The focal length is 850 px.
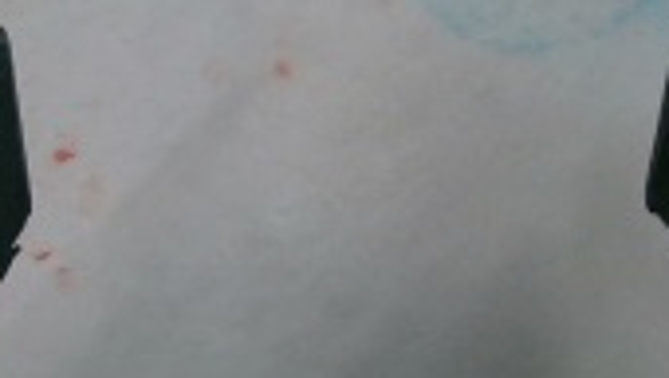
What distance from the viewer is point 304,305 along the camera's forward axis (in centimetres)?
13.5

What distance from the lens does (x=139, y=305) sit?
141 mm

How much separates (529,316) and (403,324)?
1.8cm

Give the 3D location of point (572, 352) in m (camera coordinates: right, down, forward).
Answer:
(0.033, 0.023, 0.123)

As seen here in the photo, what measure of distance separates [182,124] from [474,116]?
5.3cm

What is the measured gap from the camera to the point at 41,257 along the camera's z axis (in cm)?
15.0

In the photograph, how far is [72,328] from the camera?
0.466ft

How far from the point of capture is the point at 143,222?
0.149 m

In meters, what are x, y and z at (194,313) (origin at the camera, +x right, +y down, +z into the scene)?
(-0.023, 0.020, 0.139)

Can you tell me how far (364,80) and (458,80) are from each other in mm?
17

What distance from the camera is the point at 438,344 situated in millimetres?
128

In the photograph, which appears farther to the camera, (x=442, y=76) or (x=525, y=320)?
(x=442, y=76)

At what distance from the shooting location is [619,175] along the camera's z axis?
13.4cm

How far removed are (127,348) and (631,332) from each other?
77mm

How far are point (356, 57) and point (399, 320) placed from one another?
51mm

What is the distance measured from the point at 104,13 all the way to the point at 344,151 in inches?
2.57

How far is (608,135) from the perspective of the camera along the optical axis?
0.137 metres

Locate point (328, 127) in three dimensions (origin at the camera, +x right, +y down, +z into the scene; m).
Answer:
(-0.001, -0.011, 0.150)

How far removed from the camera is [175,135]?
15.6 cm
